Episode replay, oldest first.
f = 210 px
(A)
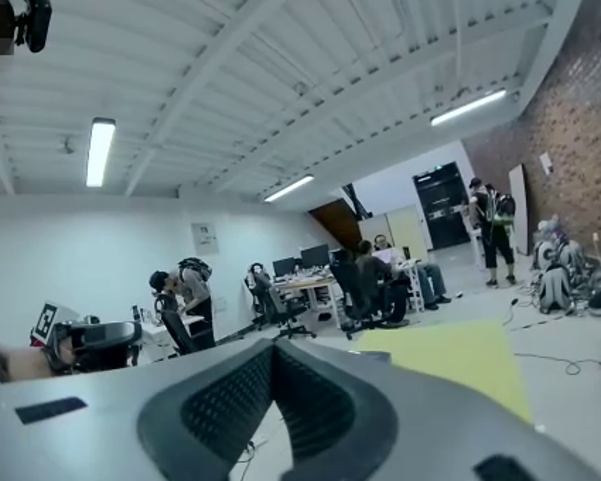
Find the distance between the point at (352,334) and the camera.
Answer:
2.68m
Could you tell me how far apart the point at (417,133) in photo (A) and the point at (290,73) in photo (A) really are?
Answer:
2.84m
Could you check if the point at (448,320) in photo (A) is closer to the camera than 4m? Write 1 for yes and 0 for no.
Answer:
1
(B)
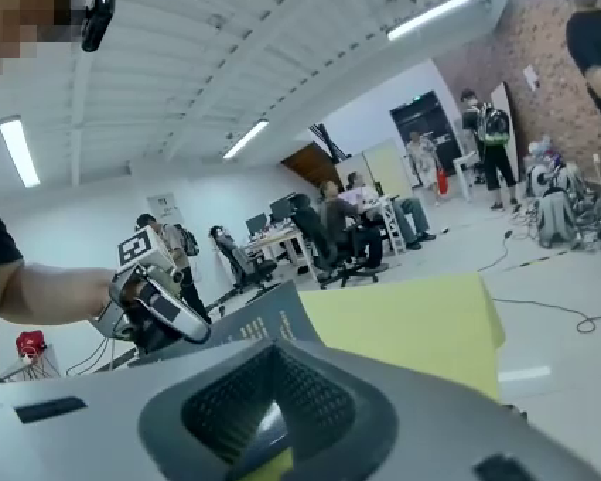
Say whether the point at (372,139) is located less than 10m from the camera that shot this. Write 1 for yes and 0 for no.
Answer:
1
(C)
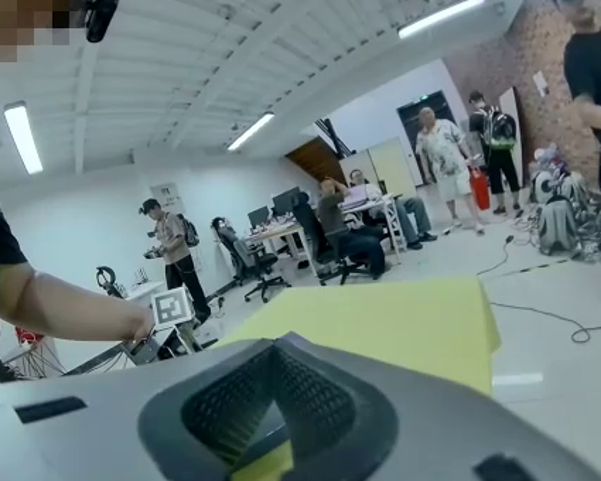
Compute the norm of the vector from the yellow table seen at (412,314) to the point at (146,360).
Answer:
0.51m
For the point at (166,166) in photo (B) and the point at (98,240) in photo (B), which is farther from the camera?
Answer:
the point at (166,166) in photo (B)
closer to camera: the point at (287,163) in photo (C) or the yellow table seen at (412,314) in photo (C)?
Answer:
the yellow table seen at (412,314) in photo (C)
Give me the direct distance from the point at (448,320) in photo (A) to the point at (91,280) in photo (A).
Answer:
4.60m
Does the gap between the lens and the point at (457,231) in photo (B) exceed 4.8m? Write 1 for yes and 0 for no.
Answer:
0
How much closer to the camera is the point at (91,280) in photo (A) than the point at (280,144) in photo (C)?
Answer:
2.61m
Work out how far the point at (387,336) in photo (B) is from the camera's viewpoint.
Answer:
0.37m
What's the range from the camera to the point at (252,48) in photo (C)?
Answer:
1.78m
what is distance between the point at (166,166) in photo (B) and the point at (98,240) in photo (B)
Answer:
1.80m
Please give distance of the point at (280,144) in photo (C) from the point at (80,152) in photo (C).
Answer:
3.91m
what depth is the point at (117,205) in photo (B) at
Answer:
2.64m
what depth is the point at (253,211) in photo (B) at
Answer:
4.71m
